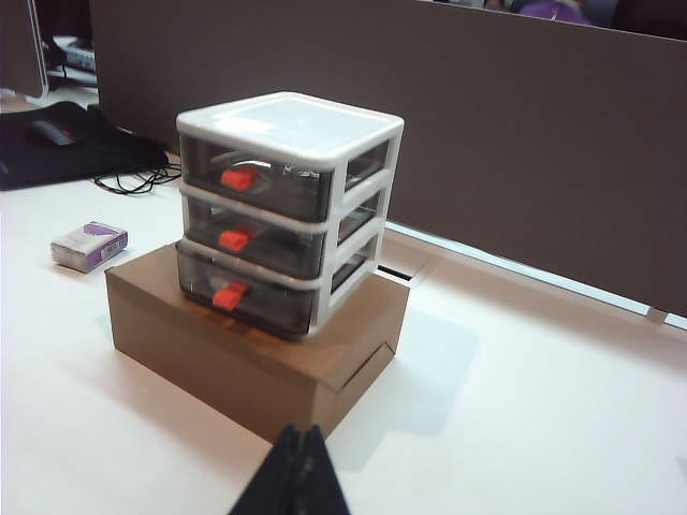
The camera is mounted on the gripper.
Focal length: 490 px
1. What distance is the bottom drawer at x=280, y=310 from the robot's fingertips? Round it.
About 12 inches
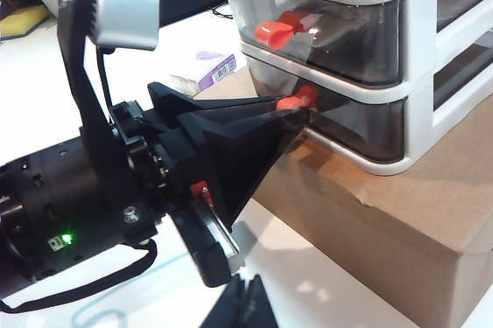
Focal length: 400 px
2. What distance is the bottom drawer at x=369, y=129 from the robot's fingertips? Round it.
About 5 inches
